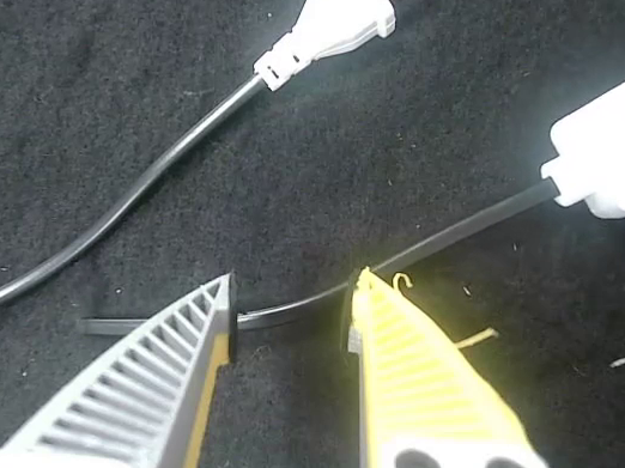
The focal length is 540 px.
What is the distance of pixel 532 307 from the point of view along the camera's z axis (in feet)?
0.463

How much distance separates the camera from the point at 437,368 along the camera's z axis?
95 millimetres

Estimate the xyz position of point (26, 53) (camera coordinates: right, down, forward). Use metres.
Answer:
(-0.089, -0.056, 0.165)

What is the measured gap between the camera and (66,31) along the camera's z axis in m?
0.164

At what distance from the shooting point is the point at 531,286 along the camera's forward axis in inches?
5.58

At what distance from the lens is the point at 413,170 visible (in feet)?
0.487

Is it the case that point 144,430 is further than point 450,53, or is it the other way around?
point 450,53

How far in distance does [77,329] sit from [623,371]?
141mm

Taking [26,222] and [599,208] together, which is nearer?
[599,208]

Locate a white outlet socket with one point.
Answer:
(624,155)

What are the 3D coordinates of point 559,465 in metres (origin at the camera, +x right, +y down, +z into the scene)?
(0.059, 0.055, 0.136)

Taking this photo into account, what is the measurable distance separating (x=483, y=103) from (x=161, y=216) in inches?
3.72

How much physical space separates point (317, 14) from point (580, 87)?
73 mm

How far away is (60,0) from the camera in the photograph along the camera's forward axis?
6.54 inches

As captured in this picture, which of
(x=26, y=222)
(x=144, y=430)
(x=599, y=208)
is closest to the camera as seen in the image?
(x=144, y=430)

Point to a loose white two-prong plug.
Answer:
(337, 11)

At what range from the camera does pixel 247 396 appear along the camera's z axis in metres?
0.145

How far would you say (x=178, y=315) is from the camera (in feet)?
0.357

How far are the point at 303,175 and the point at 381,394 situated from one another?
7.4cm
